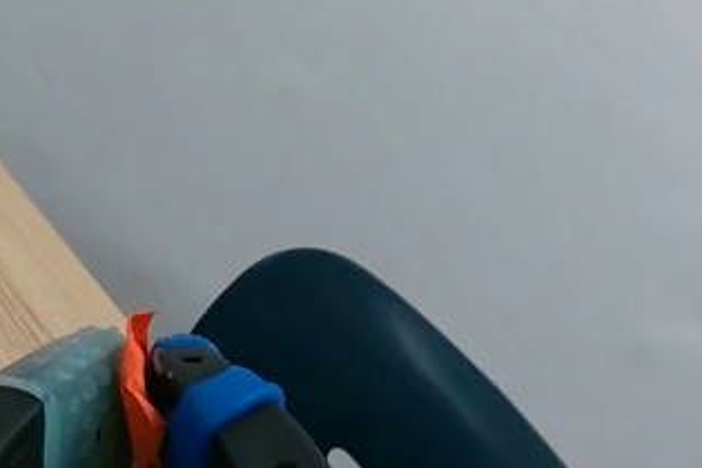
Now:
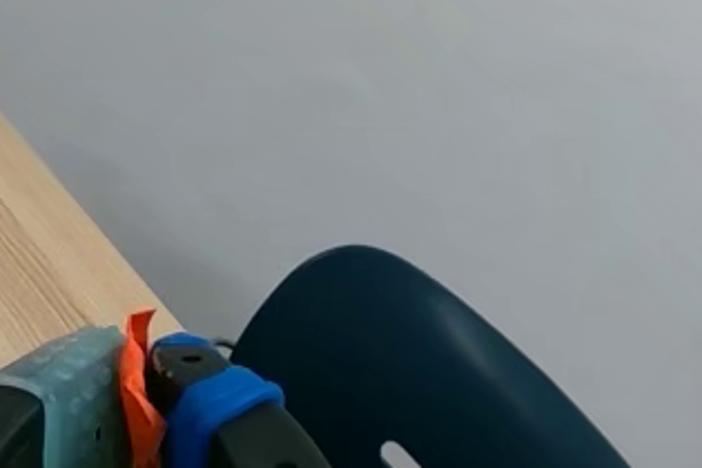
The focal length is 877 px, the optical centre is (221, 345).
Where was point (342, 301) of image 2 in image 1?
[294, 304]
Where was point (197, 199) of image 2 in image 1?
[142, 196]
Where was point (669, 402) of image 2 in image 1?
[600, 417]
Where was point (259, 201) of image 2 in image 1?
[206, 201]
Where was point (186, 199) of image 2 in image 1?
[131, 195]
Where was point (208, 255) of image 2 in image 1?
[151, 253]
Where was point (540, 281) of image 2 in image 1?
[482, 294]
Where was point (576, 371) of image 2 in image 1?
[512, 384]
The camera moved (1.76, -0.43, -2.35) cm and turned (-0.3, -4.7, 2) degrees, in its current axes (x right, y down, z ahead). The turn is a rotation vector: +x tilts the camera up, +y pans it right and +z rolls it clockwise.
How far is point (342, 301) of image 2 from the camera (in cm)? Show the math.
Same point in image 1: (294, 304)
Lens distortion: small
With the camera's turn undone = (294, 304) rotated by (0.3, 4.7, -2) degrees = (366, 295)
Shift in x = 366 - 342 = 24 px
Pixels from centre = 366 - 221 = 145 px
Depth = (focal length * move right - pixels from centre * move ahead) / shift = (877 * 1.76 - 145 * (-2.35)) / 24 = (1543.52 - (-340.75)) / 24 = 1884.27 / 24 = 78.5 cm
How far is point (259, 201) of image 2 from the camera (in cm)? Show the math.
Same point in image 1: (206, 201)
Lens distortion: small
With the camera's turn undone = (206, 201) rotated by (0.3, 4.7, -2) degrees = (273, 195)
Shift in x = 273 - 259 = 14 px
Pixels from centre = 273 - 221 = 52 px
Depth = (focal length * move right - pixels from centre * move ahead) / shift = (877 * 1.76 - 52 * (-2.35)) / 14 = (1543.52 - (-122.2)) / 14 = 1665.72 / 14 = 119.0 cm
